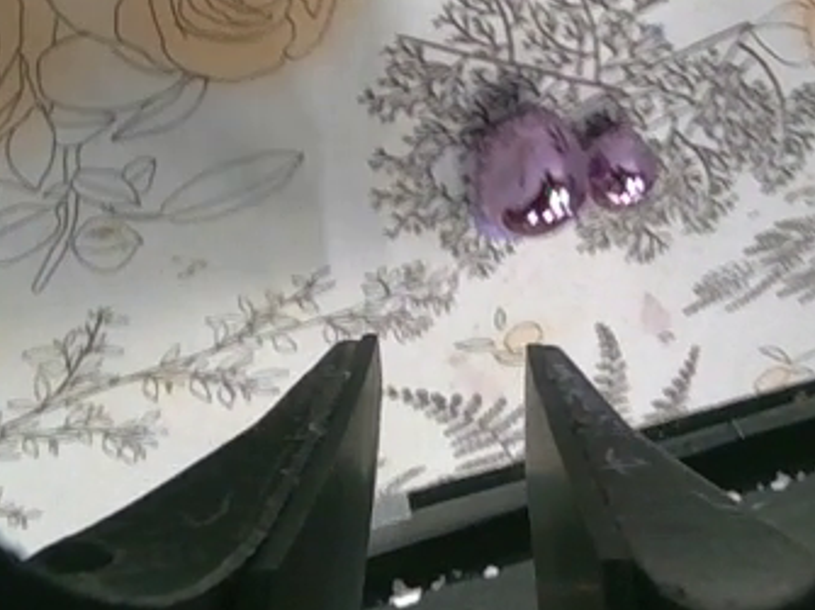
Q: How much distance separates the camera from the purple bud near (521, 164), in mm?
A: Approximately 155 millimetres.
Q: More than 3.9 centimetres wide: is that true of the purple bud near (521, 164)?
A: No.
